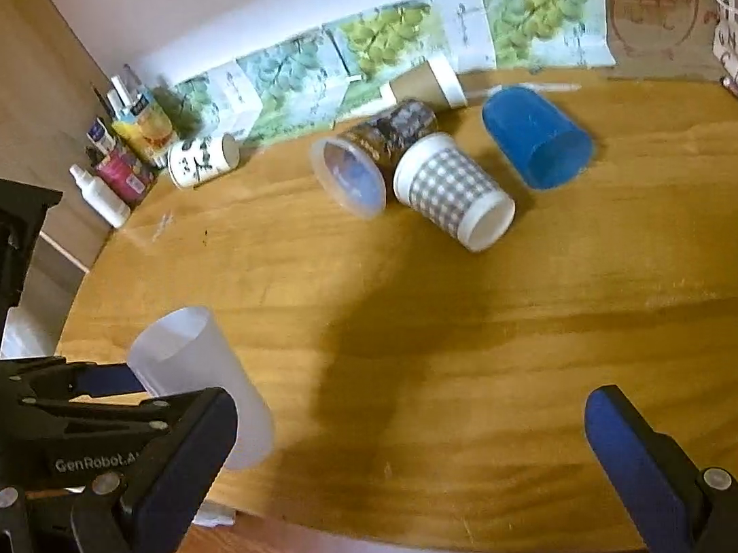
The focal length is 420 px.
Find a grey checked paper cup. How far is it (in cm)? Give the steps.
Position in the image: (437, 180)
Edge pixels: (407, 151), (496, 240)
Apparent size = √((496 - 407)² + (240 - 151)²) = 126 px
True size ≈ 10.3 cm
Depth = focal length × true size / apparent size = 420 × 10.3 / 126 = 34.3 cm
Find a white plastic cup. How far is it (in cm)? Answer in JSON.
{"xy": [181, 354], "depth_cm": 17.7}
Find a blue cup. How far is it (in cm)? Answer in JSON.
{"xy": [547, 149], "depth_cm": 32.6}
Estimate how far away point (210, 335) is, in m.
0.192
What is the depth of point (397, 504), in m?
0.257
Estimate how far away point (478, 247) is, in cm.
33.7
